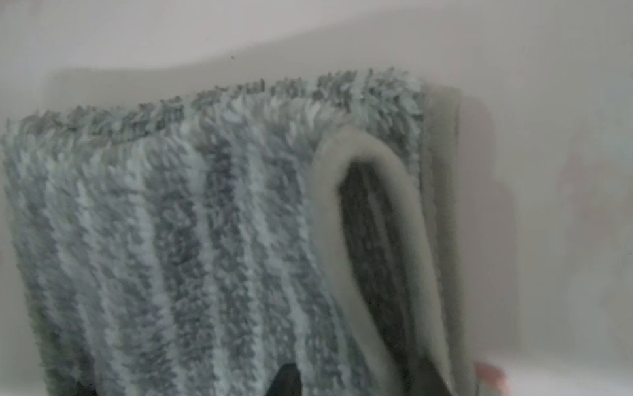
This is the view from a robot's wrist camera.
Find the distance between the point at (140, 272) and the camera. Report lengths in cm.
13.6
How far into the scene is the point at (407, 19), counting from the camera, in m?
0.110
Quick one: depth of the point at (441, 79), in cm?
11.0
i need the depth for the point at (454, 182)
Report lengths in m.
0.115
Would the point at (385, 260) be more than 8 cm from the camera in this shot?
Yes
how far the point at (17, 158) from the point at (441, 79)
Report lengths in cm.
12.9
